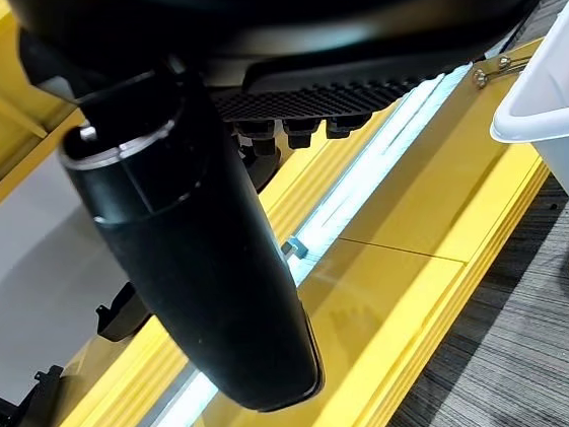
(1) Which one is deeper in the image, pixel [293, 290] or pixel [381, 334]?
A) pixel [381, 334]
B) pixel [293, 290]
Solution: A
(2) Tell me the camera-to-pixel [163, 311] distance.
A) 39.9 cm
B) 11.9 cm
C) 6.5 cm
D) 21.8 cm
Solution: C
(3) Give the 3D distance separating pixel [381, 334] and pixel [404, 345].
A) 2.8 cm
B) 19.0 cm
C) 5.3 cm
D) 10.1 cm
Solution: C
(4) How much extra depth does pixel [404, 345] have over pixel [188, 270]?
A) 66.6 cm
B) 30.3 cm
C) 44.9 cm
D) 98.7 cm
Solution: C
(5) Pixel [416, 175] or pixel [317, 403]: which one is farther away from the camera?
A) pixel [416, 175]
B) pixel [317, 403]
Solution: A
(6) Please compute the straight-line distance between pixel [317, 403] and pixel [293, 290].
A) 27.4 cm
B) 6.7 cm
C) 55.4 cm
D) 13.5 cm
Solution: C
